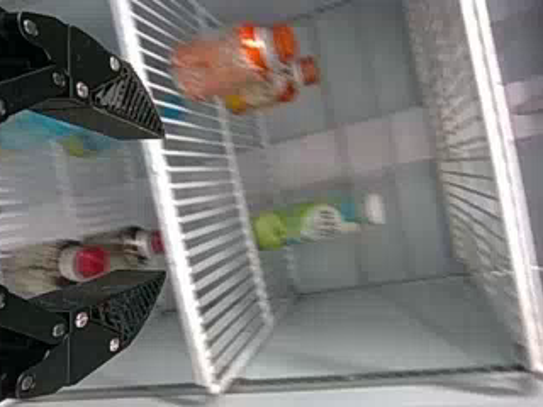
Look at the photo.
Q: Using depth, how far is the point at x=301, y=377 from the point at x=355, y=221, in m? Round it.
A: 0.20
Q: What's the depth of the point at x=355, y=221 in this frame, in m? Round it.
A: 0.47
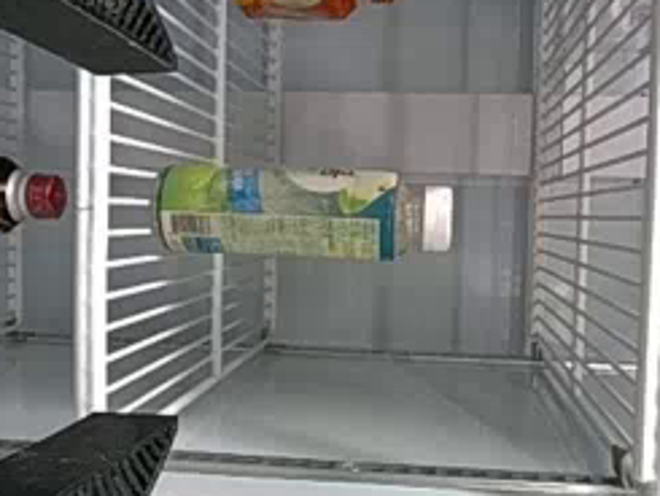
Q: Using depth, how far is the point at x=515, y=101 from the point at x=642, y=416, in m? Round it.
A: 0.40
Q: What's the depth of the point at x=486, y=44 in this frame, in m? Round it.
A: 0.60
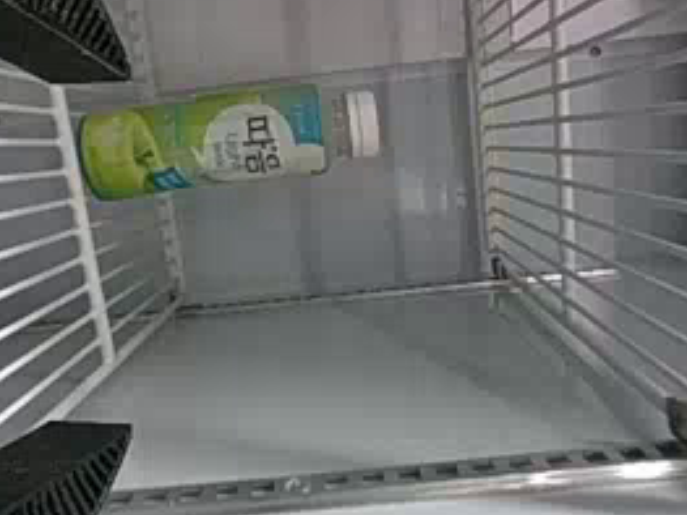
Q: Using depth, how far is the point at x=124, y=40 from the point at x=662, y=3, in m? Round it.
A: 0.44
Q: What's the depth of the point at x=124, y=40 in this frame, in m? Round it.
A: 0.46
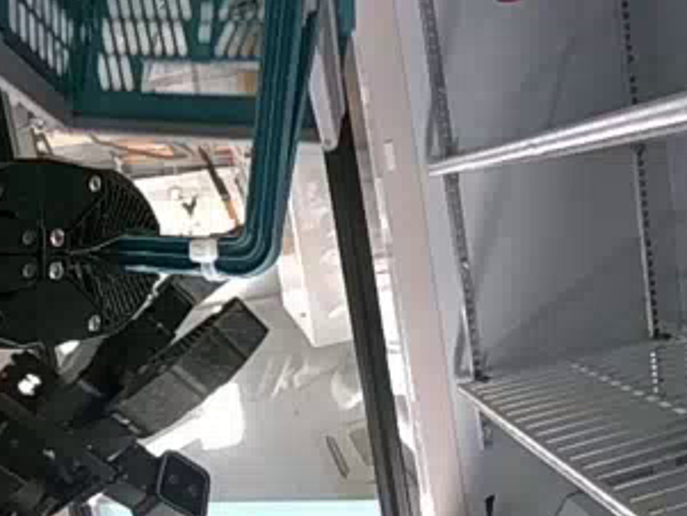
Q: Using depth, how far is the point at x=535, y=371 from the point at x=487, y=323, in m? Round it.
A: 0.10
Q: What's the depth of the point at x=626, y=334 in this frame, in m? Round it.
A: 0.72
